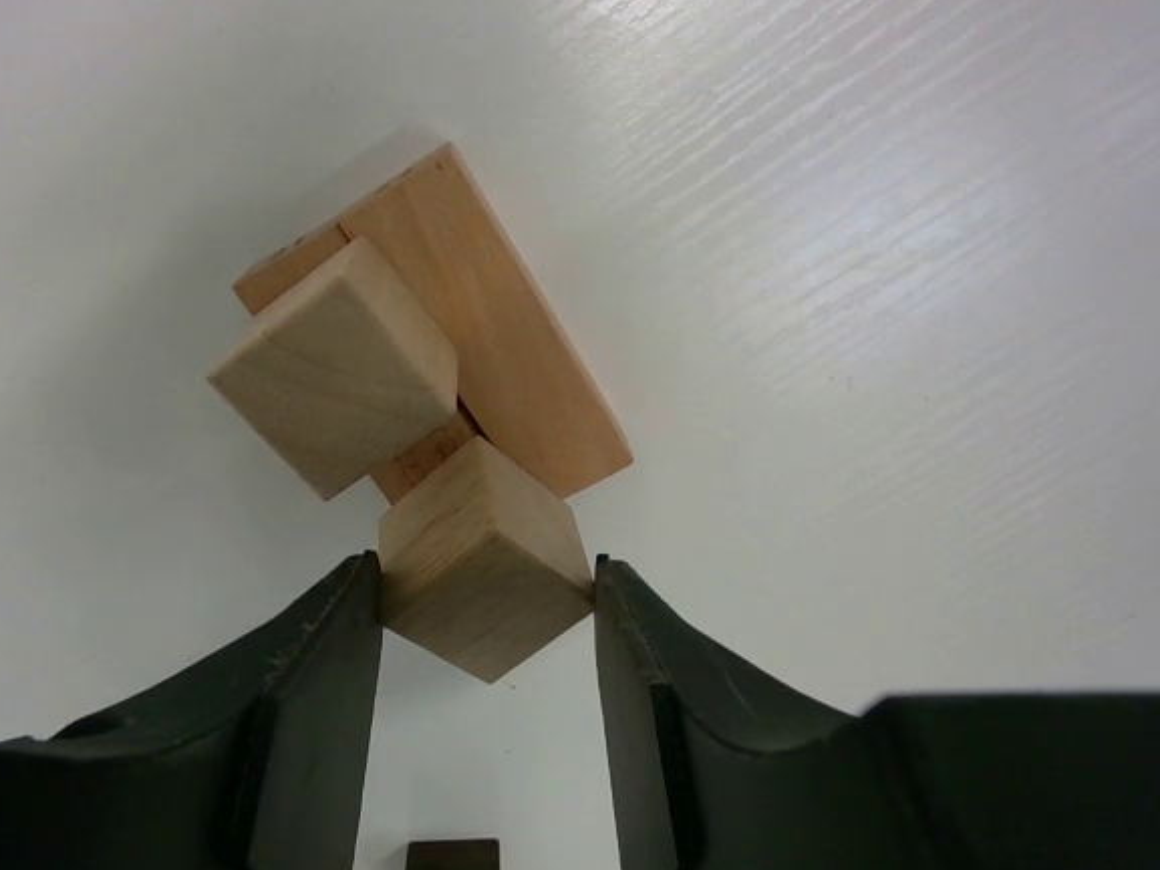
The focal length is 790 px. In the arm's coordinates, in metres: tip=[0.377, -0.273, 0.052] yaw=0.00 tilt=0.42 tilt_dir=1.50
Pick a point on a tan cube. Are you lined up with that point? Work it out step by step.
Tan cube: pixel (486, 572)
Where the gripper would land: (487, 572)
Offset right in the image ≈ 0.000 m
Offset up in the image ≈ 0.008 m
Image right, in the arm's axes = (cos(yaw), sin(yaw)) = (cos(0.00), sin(0.00)) = (1.000, 0.000)
Image up, in the arm's axes = (-sin(yaw), cos(yaw)) = (0.000, 1.000)
Move = offset right × image right + offset up × image up = 0.000 × (1.000, 0.000) + 0.008 × (0.000, 1.000) = (0.000, 0.008) m
New position = tip + move = (0.377, -0.273) + (0.000, 0.008) = (0.377, -0.265) m
Distance to move = √(0.000² + 0.008²) = 0.008 m
Lined up (within 0.02 m)? 0.008 < 0.02, so yes
